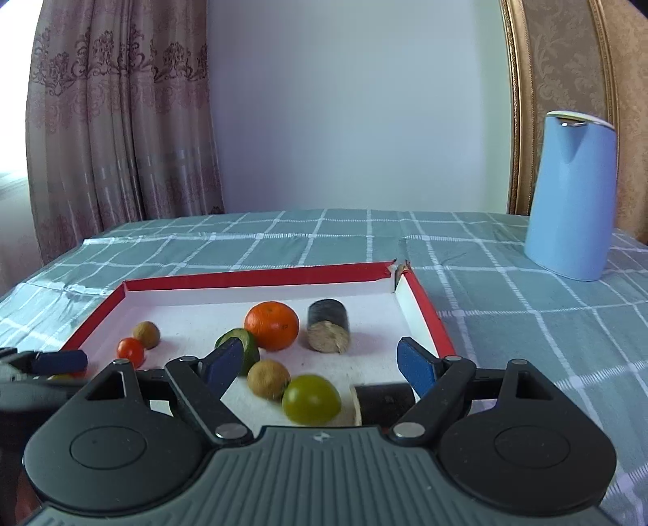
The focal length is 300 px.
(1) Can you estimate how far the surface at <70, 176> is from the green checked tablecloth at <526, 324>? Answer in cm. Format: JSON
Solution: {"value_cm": 122.0}
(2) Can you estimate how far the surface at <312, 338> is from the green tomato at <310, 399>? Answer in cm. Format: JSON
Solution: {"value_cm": 7.2}
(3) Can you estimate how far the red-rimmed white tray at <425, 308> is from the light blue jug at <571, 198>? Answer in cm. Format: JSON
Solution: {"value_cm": 29.5}
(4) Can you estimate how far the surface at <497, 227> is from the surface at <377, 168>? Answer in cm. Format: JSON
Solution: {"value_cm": 63.6}
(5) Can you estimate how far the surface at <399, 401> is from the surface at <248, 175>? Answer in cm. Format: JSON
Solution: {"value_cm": 129.4}
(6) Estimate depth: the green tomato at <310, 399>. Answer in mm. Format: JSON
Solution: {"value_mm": 169}
